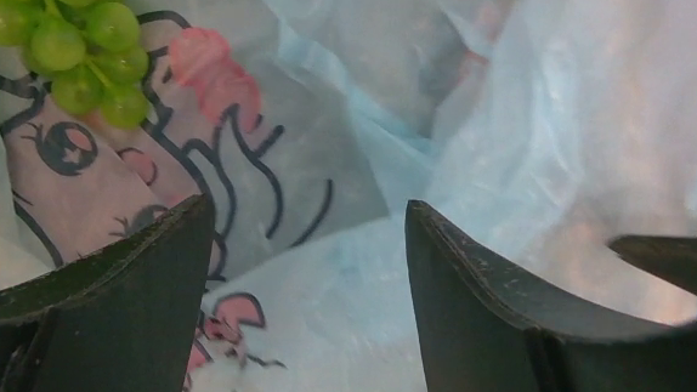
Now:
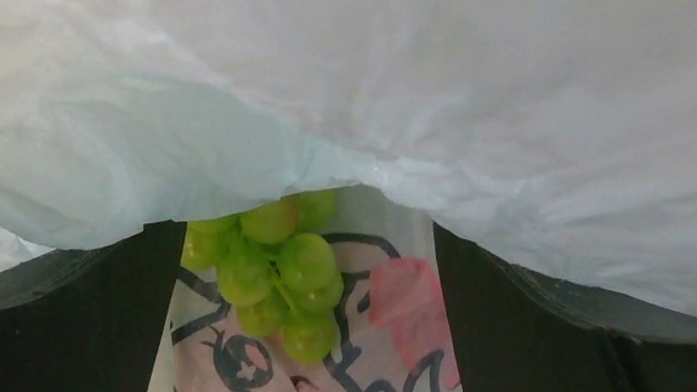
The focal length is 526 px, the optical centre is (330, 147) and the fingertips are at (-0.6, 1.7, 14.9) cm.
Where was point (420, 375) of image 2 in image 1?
[224, 126]
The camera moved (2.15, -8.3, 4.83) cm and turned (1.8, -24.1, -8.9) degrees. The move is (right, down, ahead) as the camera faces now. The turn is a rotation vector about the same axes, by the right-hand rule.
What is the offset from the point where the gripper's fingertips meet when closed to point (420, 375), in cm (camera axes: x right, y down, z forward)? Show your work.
Match in image 1: (224, 126)
Lens distortion: small
Without the rotation = (224, 126) rotated by (-1.8, 24.1, 8.9) degrees = (451, 144)
Parallax in y = 144 - 375 = -231 px
Pixels from centre = 144 - 147 = -3 px
Depth = (focal length * move down - pixels from centre * move ahead) / parallax = (526 * (-8.3) - (-3) * 4.83) / (-231) = (-4365.8 - (-14.49)) / (-231) = -4351.31 / (-231) = 18.8 cm
Right of the camera = (x - centre x) * depth / focal length = (420 - 330) * 18.8 / 526 = 3.2 cm
Down from the camera = (y - centre y) * depth / focal length = (375 - 147) * 18.8 / 526 = 8.1 cm
From the fingertips = (right, down, depth) - fingertips = (3.2, 8.1, 18.8) - (-0.6, 1.7, 14.9) = (3.8, 6.4, 3.9) cm
Would closing now pinch that exact spot? no
